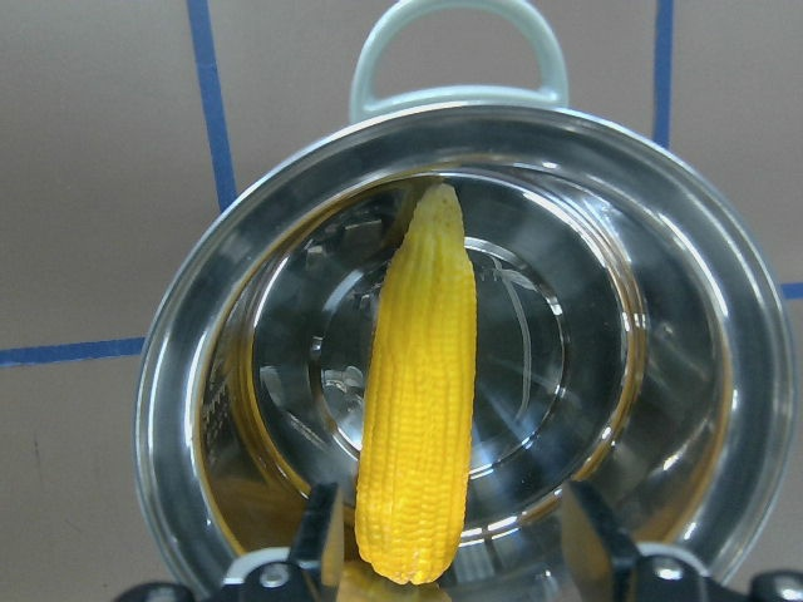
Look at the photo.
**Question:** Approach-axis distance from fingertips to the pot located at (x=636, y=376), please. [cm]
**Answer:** 11.8 cm

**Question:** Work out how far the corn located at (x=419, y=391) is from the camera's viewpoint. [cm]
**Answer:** 24.5 cm

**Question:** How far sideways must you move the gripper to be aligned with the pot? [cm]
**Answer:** right 9.8 cm

